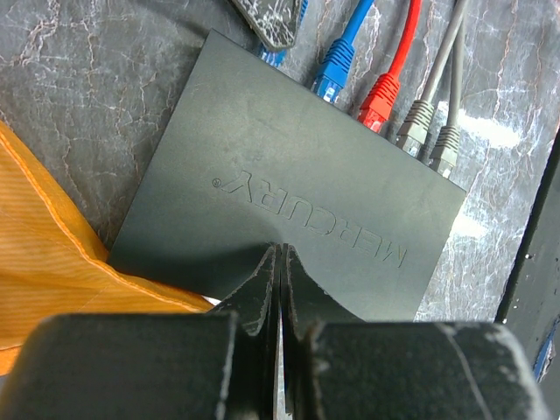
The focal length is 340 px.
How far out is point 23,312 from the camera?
13.2 centimetres

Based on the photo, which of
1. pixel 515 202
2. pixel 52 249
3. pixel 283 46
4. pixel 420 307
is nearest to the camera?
pixel 52 249

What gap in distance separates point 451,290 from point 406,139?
120 mm

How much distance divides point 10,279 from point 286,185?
0.114 metres

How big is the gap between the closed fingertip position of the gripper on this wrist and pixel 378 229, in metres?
0.056

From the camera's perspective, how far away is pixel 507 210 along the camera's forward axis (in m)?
0.249

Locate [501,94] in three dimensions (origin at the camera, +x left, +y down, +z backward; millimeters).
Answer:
(-148, -79, -231)

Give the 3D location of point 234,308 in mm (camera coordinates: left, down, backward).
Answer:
(12, 23, -83)

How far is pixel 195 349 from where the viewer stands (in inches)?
1.25

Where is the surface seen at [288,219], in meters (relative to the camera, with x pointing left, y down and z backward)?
(-0.001, 0.004, -0.154)

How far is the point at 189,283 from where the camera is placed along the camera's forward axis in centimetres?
14.0

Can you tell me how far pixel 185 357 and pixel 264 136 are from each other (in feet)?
0.400

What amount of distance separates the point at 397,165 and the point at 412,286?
0.068 meters

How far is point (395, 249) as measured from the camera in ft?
0.590

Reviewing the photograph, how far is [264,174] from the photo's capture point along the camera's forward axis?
0.481 feet

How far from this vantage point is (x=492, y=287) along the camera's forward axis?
0.254 metres

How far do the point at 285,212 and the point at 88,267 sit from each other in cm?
8.2

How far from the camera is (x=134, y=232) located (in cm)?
13.0

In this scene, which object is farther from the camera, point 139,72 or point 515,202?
point 515,202

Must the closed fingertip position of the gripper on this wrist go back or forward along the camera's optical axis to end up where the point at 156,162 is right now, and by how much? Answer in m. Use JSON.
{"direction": "back", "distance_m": 0.020}

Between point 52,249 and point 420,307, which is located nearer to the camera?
point 52,249

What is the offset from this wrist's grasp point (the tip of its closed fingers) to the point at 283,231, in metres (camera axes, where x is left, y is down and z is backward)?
(-0.001, -0.010, -0.004)

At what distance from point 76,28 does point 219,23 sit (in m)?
0.058

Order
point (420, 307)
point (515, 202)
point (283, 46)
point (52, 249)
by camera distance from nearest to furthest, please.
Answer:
1. point (52, 249)
2. point (283, 46)
3. point (420, 307)
4. point (515, 202)

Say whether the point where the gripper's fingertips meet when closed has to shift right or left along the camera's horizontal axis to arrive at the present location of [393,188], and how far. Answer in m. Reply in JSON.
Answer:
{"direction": "right", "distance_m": 0.057}

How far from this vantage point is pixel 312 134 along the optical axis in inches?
6.01

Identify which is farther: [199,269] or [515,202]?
[515,202]
